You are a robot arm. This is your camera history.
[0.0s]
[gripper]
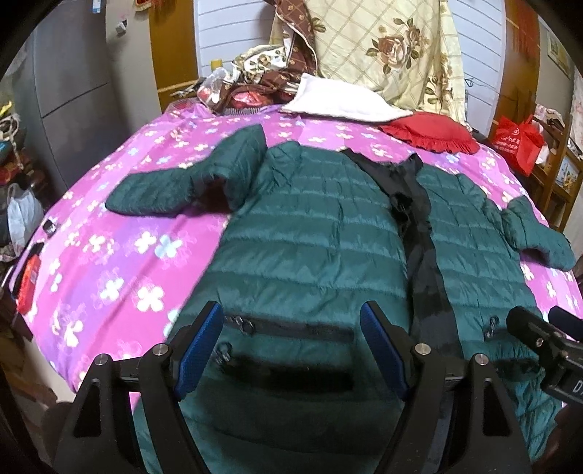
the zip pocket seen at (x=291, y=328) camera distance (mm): 176
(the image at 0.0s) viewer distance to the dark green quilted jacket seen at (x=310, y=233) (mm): 248
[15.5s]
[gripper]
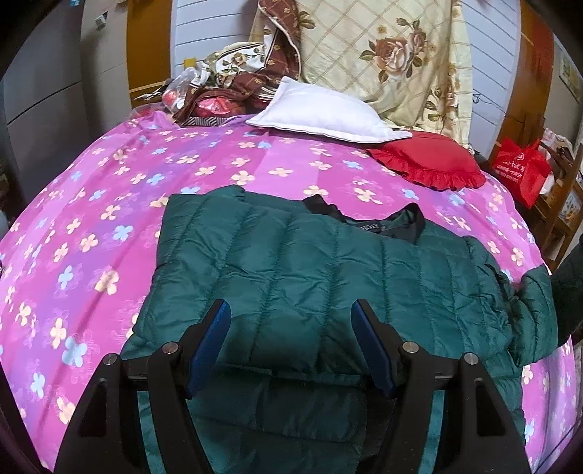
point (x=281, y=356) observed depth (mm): 142
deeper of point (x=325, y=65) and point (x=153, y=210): point (x=325, y=65)
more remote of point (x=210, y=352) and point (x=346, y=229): point (x=346, y=229)
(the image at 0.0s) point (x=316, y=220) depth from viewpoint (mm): 264
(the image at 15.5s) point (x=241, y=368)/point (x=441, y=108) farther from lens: point (x=441, y=108)
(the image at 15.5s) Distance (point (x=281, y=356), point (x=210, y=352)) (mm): 72
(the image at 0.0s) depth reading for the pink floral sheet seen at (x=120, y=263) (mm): 253
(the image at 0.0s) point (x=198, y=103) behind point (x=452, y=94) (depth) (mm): 215
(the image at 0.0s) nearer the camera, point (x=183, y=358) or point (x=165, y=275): point (x=183, y=358)
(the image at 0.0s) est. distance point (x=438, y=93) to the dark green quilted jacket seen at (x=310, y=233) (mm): 1018
